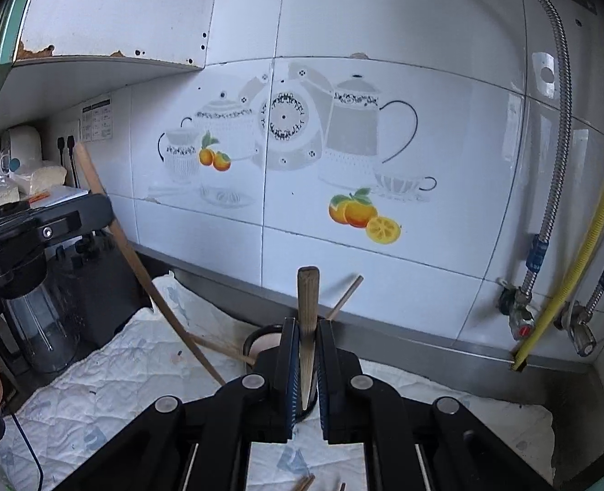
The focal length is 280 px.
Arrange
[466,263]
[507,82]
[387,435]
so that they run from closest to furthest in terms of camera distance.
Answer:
[387,435] → [507,82] → [466,263]

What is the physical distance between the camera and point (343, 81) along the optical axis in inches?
10.83

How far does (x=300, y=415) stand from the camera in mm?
311

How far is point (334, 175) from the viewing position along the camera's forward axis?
320mm

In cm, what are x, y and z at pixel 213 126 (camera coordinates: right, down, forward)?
(-12.2, -16.6, 35.2)

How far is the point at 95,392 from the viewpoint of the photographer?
0.931 feet

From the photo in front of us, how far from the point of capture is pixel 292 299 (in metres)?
0.400

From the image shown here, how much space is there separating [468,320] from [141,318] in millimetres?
534

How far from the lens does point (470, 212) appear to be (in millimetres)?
274

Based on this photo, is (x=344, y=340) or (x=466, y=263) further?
(x=344, y=340)

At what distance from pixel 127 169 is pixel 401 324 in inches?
21.33

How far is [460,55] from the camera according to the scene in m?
0.215

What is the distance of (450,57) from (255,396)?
1.100ft

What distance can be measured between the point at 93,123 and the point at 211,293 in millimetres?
470

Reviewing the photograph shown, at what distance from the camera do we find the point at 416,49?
23.1cm

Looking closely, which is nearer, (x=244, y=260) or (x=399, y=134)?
(x=399, y=134)

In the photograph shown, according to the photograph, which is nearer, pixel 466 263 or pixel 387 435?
pixel 387 435

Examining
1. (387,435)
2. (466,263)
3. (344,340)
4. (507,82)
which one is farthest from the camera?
(344,340)

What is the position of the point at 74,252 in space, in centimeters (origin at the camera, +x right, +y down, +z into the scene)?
(-37.3, 1.0, 34.8)

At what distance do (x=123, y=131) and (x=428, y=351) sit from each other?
0.625 metres

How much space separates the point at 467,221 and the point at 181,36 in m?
0.418

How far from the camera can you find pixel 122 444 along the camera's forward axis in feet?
0.148

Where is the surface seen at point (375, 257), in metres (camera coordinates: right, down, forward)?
(0.090, 0.014, 0.338)
